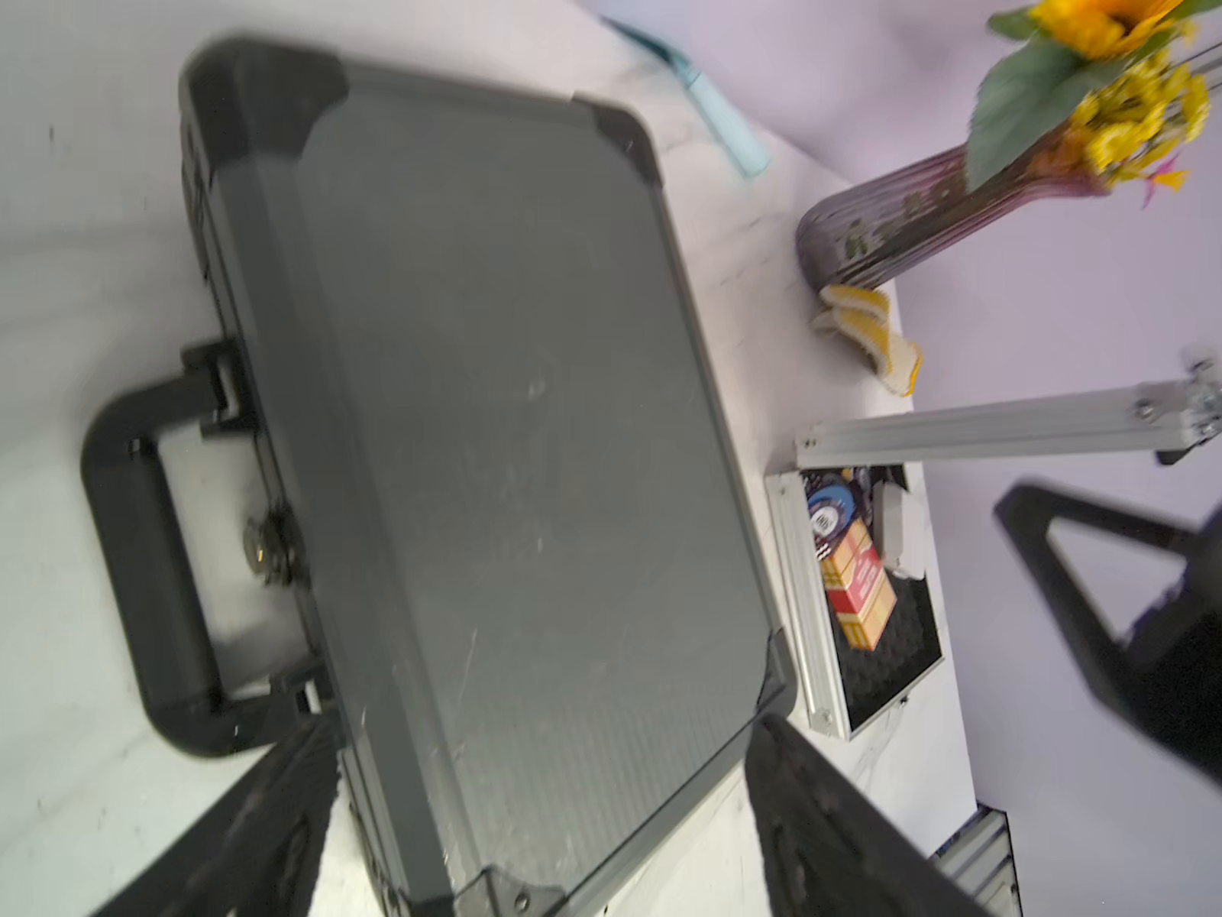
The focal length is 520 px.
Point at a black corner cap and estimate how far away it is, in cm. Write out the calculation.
Pixel: (264, 90)
Edge pixels: (191, 114), (344, 75)
Size in the image = sqrt((344 - 191)^2 + (114 - 75)^2) = 158 px
Physical size ≈ 4.9 cm
Depth = focal length * physical size / size in the image = 520 * 4.9 / 158 = 16.1 cm
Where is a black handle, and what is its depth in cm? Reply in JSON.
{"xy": [208, 724], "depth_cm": 20.0}
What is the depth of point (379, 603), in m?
0.167
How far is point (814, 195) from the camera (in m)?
0.579
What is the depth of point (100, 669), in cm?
19.6
